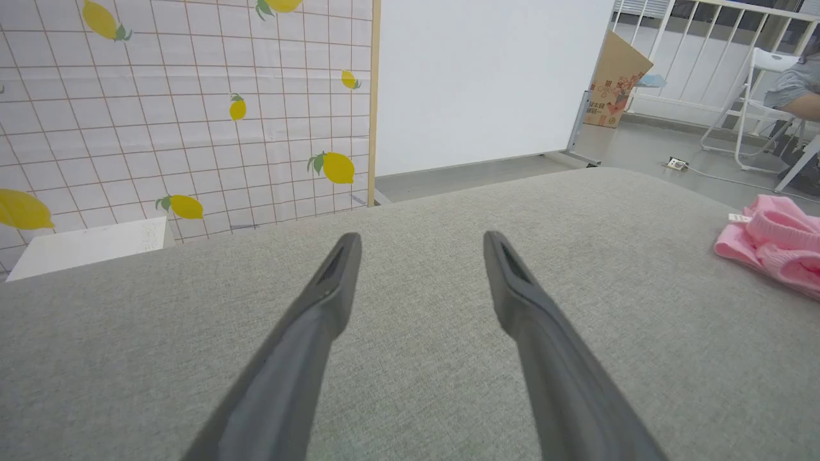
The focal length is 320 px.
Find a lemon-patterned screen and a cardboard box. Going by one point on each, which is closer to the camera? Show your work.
Lemon-patterned screen: at (159, 97), depth ≈ 49.6 cm
Cardboard box: at (615, 84), depth ≈ 209.5 cm
Depths: 49.6 < 209.5
Answer: lemon-patterned screen
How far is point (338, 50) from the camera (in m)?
0.595
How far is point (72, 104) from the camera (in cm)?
44.5
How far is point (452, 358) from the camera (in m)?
0.157
